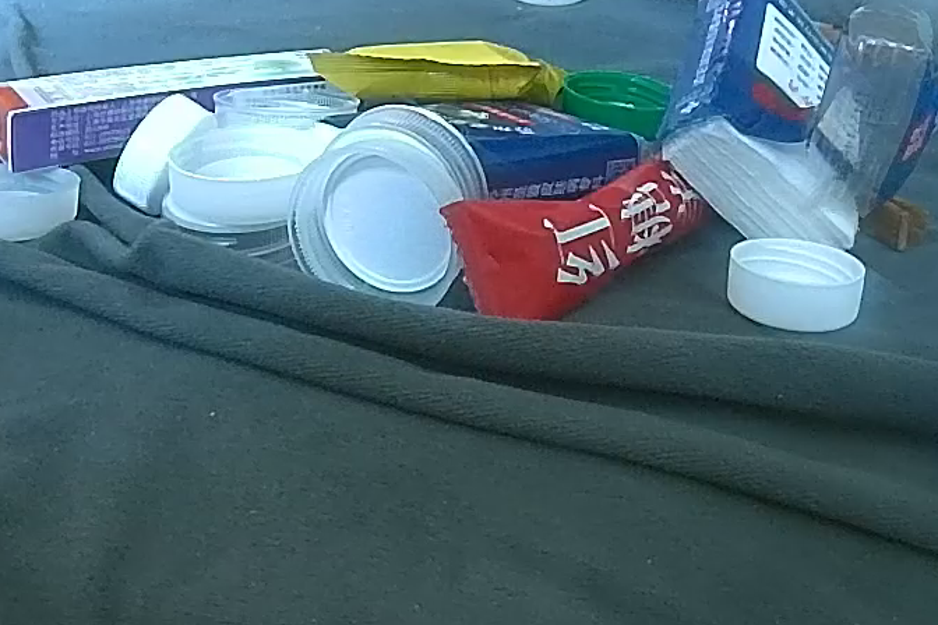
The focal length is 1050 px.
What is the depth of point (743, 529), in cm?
17.7
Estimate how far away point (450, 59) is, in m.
0.277
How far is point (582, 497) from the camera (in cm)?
18.2
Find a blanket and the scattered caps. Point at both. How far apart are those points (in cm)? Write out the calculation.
Blanket: pixel (345, 504), depth ≈ 17.8 cm
Scattered caps: pixel (794, 285), depth ≈ 22.7 cm
Difference across the image ≈ 10.3 cm
Depth difference = 22.7 - 17.8 = 4.9 cm
Distance = sqrt(difference across the image^2 + depth difference^2) = sqrt(10.3^2 + 4.9^2) = 11.4 cm
